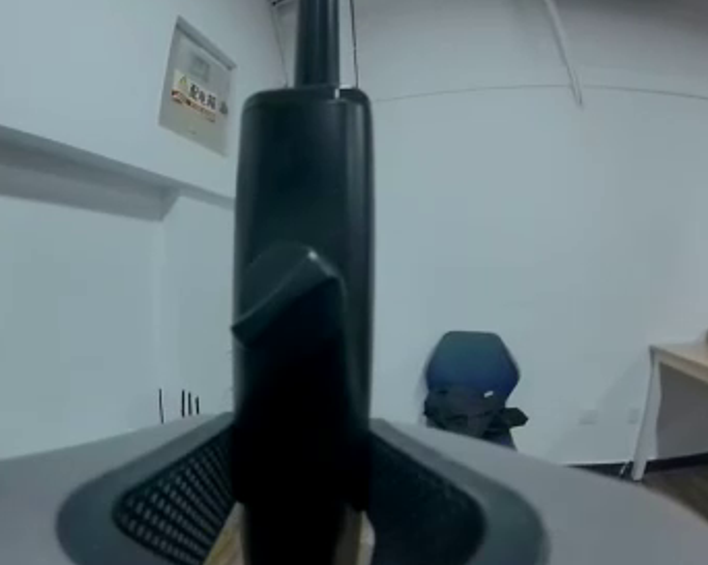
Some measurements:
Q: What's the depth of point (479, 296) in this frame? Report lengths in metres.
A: 1.61 m.
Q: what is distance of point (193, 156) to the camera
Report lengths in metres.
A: 1.14 m.
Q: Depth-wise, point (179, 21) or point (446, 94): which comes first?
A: Point (179, 21).
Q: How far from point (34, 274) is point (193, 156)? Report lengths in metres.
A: 0.77 m.
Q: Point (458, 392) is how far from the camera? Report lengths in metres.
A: 1.39 m.
